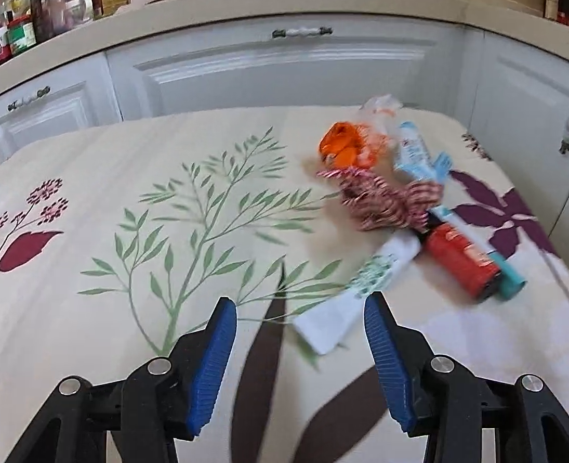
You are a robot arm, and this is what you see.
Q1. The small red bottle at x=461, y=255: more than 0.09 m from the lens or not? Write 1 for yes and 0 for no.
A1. 1

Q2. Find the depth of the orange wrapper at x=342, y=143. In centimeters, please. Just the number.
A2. 24.8

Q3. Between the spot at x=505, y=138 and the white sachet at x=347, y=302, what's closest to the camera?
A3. white sachet at x=347, y=302

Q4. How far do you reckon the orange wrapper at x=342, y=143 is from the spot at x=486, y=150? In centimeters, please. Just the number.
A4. 59.7

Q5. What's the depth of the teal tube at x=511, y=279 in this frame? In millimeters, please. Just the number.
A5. 152

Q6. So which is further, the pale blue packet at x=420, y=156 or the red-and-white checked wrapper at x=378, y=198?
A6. pale blue packet

